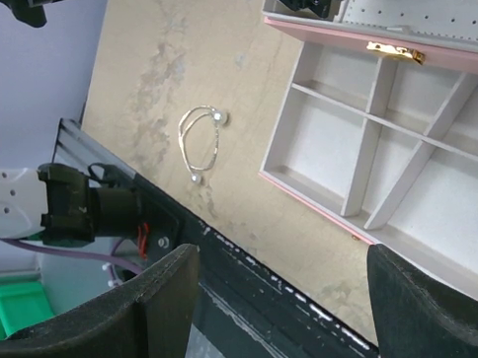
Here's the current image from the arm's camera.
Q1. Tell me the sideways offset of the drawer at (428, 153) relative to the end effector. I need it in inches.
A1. Right: 4.0 in

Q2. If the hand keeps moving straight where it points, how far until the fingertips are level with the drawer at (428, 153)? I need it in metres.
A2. 0.139 m

